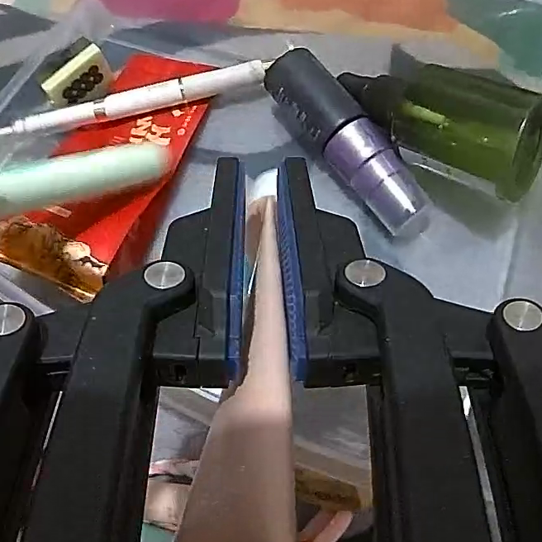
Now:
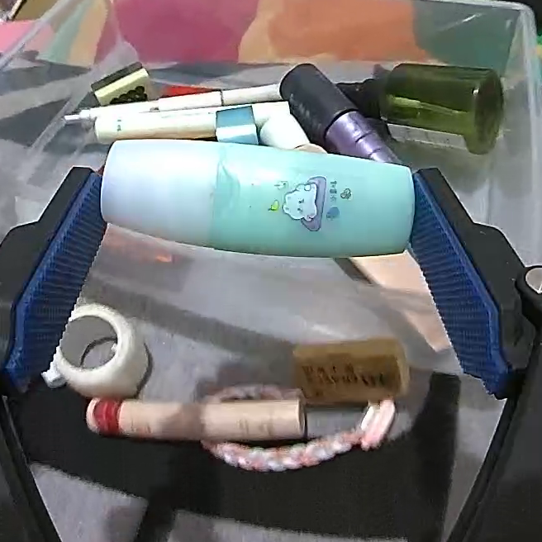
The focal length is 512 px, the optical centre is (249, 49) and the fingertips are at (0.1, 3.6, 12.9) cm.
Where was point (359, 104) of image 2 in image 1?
[368, 107]
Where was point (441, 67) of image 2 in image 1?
[477, 76]
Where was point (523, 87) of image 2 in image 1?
out of view
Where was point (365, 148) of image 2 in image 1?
[373, 172]
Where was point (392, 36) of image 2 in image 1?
[419, 6]
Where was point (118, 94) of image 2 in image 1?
[69, 81]
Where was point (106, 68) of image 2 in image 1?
[70, 29]
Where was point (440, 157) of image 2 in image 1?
[460, 193]
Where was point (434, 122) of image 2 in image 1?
[460, 154]
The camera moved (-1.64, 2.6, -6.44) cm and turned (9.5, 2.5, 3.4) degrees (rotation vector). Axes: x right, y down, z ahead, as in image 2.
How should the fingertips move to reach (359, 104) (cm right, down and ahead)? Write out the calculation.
In image 1: (368, 107)
Lens distortion: small
With the camera's turn undone = (368, 107) rotated by (-9.5, -2.5, -3.4) degrees = (354, 188)
Disparity in y = 188 − 104 = 84 px
Pixels from centre = 188 − 49 = 139 px
Depth = (focal length × move down − pixels from centre × move ahead) / disparity = (512 × 2.6 − 139 × (-6.44)) / 84 = (1331.2 − (-895.16)) / 84 = 2226.36 / 84 = 26.5 cm
Right of the camera = (x − centre x) × depth / focal length = (359 − 249) × 26.5 / 512 = 5.7 cm
Down from the camera = (y − centre y) × depth / focal length = (104 − 49) × 26.5 / 512 = 2.8 cm
Offset = (right, down, depth) − fingertips = (5.7, 2.8, 26.5) − (0.1, 3.6, 12.9) = (5.6, -0.8, 13.6) cm
Between the fingers? no
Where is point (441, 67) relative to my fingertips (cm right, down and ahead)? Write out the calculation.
In image 1: (477, 76)
Lens distortion: large, but it has little effect on this depth
With the camera's turn undone = (477, 76) rotated by (-9.5, -2.5, -3.4) degrees = (459, 148)
Disparity in y = 148 − 67 = 81 px
Pixels from centre = 148 − 49 = 99 px
Depth = (focal length × move down − pixels from centre × move ahead) / disparity = (512 × 2.6 − 99 × (-6.44)) / 81 = (1331.2 − (-637.56)) / 81 = 1968.76 / 81 = 24.3 cm
Right of the camera ≈ 9.6 cm
Down from the camera ≈ 0.9 cm
Offset = (right, down, depth) − fingertips = (9.6, 0.9, 24.3) − (0.1, 3.6, 12.9) = (9.5, -2.7, 11.4) cm
Between the fingers? no
